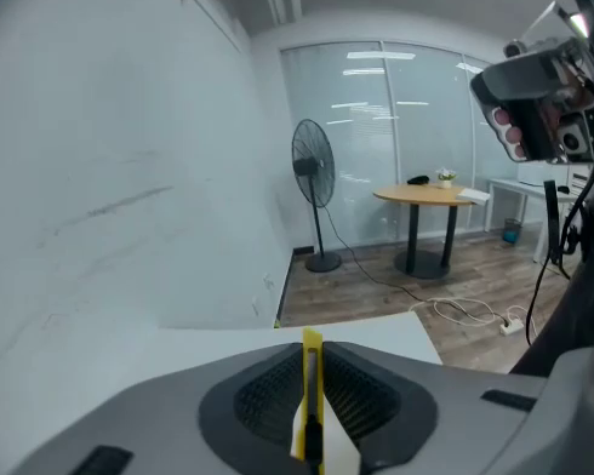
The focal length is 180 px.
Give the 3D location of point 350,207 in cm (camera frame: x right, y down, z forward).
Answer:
(62.8, -35.5, 208.4)

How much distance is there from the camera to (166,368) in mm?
286

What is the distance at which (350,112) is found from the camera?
5.584ft

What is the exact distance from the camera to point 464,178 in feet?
5.77

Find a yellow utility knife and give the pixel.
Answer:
[312,396]

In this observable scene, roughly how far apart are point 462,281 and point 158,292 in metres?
1.95

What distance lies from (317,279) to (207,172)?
1.37m

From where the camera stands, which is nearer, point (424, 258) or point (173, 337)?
point (173, 337)

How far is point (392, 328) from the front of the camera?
272 millimetres

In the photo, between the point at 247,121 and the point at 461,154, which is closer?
the point at 247,121

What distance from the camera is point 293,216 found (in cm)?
214.1

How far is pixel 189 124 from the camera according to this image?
2.049ft

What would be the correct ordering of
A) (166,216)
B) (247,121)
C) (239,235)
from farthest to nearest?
(247,121)
(239,235)
(166,216)

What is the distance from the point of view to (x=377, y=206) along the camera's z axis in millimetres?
2039

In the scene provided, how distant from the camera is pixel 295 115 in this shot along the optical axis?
176.8 centimetres

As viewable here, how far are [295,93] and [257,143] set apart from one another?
797 mm

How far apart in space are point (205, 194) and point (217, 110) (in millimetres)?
514

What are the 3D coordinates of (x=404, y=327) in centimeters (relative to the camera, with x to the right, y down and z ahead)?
(18.7, 15.7, 26.6)
